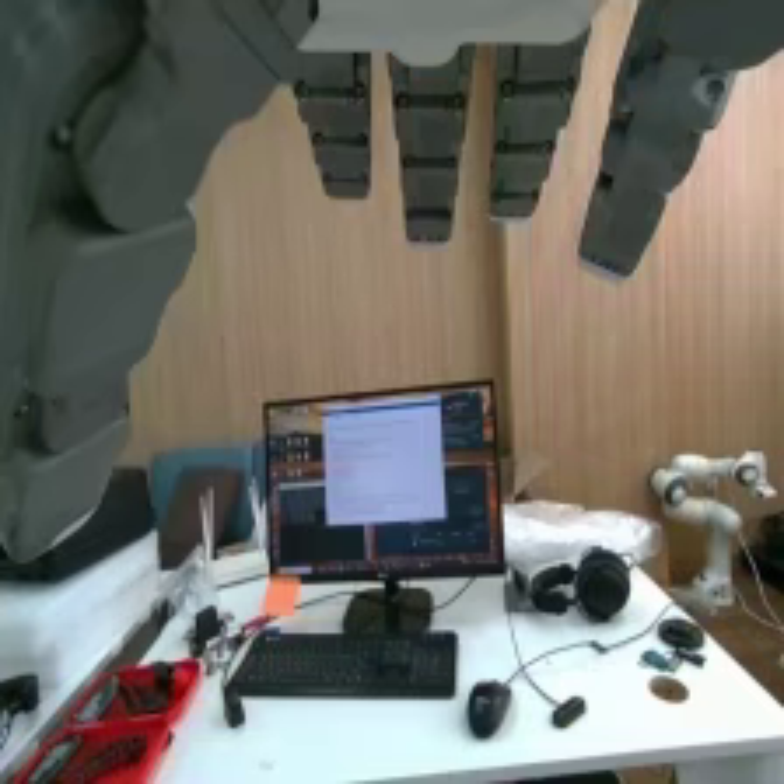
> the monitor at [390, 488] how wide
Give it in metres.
0.529
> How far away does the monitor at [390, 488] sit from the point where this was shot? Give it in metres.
1.081
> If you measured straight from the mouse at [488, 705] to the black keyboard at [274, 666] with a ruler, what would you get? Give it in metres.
0.435
